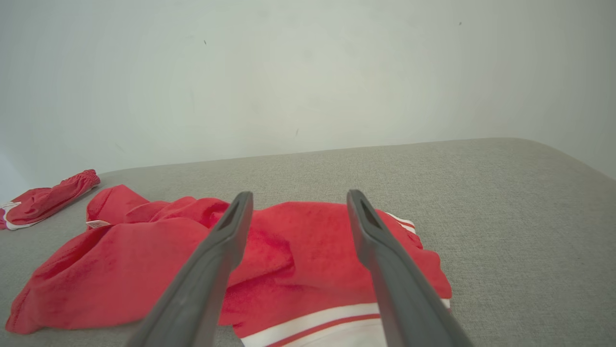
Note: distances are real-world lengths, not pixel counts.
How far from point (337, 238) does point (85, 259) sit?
26.0 cm

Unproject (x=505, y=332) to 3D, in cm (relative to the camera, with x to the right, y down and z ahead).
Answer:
(13.9, 10.0, 15.9)

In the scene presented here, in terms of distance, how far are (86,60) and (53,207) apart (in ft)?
1.55

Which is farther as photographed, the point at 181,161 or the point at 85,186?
the point at 181,161

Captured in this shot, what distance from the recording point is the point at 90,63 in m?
0.62

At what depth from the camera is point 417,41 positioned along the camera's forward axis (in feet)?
1.64

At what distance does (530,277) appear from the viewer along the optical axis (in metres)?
0.19

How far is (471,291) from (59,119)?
1.12 m

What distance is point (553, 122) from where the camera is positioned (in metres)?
0.53

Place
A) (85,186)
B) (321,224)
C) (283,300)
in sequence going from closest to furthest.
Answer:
1. (283,300)
2. (321,224)
3. (85,186)

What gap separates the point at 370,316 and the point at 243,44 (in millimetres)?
610

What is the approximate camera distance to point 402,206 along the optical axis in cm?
27.6

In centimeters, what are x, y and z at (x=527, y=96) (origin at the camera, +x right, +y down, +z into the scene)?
(50.1, -21.8, 51.7)

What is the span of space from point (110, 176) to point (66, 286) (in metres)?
0.40

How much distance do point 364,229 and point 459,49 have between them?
0.60 m

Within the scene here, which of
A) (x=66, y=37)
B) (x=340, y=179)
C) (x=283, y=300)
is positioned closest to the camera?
(x=283, y=300)

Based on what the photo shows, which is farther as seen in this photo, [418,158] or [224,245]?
[418,158]

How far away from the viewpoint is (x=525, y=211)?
24.7 cm

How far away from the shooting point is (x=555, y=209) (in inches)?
9.55

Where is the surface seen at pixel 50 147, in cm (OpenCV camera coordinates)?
(-89.9, -15.4, 77.5)

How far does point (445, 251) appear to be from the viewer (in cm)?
21.8

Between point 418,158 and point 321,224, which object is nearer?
point 321,224

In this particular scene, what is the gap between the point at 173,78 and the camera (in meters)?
0.61
